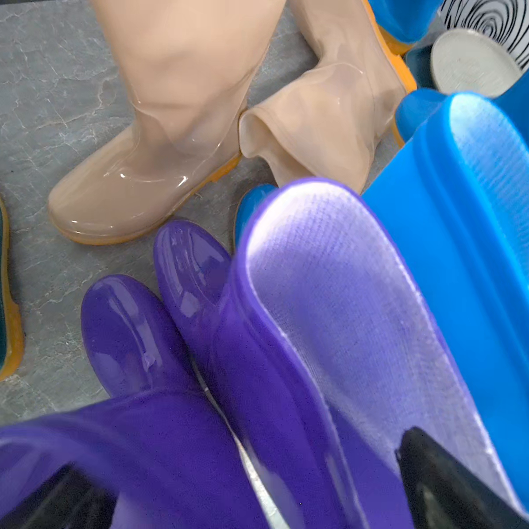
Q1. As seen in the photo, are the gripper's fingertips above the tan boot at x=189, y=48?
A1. No.

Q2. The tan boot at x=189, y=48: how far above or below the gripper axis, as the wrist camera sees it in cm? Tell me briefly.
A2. 12.0cm up in the tool frame.

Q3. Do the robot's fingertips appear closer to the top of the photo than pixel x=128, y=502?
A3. Yes.

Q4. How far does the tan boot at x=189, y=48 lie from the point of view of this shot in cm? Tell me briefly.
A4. 18.9cm from the camera.

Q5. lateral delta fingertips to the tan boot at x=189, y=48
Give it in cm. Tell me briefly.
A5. 4.8cm left, approximately.

